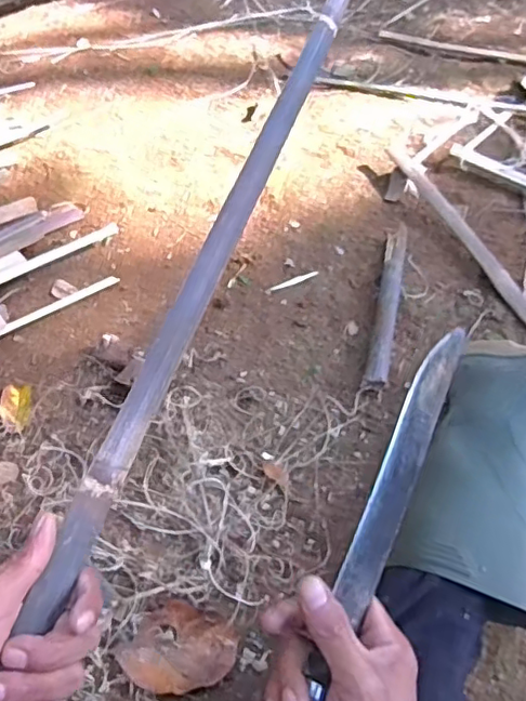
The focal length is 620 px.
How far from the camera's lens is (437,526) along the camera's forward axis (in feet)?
2.372

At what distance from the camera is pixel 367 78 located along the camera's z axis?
57.43 inches

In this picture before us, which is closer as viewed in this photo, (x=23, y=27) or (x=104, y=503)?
(x=104, y=503)

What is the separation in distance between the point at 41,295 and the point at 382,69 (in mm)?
987

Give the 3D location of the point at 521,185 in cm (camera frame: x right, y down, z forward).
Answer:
(44.8, -29.5, 117.3)

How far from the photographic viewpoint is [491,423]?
797 mm

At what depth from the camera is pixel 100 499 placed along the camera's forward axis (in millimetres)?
367

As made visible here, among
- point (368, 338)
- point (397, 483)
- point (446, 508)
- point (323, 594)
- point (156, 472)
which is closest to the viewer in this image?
point (323, 594)

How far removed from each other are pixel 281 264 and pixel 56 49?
861 millimetres

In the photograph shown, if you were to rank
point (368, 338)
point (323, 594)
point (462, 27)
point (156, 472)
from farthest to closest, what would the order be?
1. point (462, 27)
2. point (368, 338)
3. point (156, 472)
4. point (323, 594)

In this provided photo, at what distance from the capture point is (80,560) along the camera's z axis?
0.357 m

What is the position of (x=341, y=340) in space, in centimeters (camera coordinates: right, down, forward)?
(11.3, -1.7, 97.1)

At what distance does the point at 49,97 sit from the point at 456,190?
0.867 metres

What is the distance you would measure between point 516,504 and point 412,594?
0.158 metres

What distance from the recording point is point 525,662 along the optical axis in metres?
0.757

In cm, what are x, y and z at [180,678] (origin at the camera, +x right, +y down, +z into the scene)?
(-9.5, 36.0, 68.9)

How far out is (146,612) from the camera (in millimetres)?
718

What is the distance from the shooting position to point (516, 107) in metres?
1.385

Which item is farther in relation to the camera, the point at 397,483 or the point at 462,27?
the point at 462,27

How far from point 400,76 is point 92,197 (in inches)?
31.45

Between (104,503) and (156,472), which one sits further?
(156,472)

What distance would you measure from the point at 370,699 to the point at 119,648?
1.447 feet

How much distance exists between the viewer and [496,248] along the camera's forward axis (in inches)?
43.34
